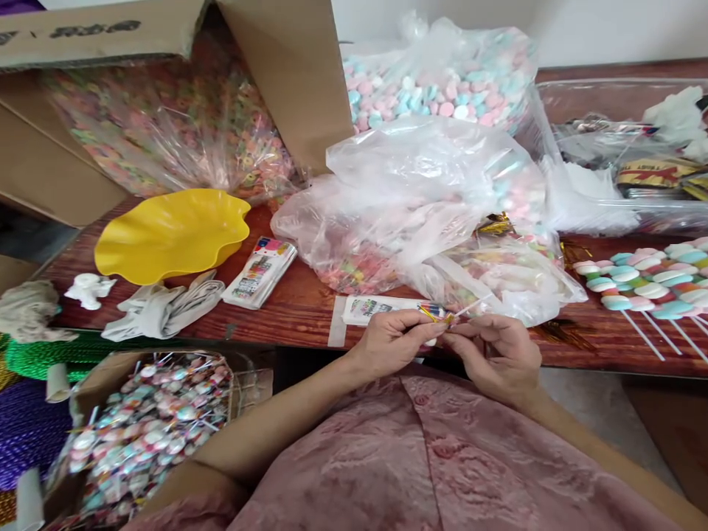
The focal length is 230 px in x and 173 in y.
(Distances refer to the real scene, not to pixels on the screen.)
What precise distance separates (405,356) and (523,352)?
10.7 centimetres

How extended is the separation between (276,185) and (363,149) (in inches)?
8.68

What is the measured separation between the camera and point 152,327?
1.179 feet

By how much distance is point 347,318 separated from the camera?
0.361 metres

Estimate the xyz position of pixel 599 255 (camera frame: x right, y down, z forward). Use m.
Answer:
(0.421, -0.024, 0.383)

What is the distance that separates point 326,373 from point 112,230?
20.32 inches

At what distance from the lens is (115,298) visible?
447 millimetres

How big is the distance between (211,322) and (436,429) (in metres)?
0.370

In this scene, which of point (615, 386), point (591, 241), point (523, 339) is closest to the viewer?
point (523, 339)

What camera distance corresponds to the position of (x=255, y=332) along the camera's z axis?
0.371 m

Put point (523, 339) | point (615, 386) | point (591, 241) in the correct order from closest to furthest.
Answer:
point (523, 339) < point (591, 241) < point (615, 386)

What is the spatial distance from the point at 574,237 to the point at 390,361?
0.443m

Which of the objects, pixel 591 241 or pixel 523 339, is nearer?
pixel 523 339

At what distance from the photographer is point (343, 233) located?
34.0 cm

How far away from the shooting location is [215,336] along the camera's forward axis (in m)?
0.376

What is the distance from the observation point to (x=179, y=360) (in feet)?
2.335

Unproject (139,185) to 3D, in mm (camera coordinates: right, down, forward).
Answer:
(-450, -221, 504)

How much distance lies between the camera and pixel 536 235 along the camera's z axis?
1.214 feet

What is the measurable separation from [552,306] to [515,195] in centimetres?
24.3

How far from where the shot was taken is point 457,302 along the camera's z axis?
335 millimetres

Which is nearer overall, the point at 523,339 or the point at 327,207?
the point at 523,339

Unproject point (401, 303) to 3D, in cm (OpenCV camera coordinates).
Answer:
(7.4, 7.9, 36.0)
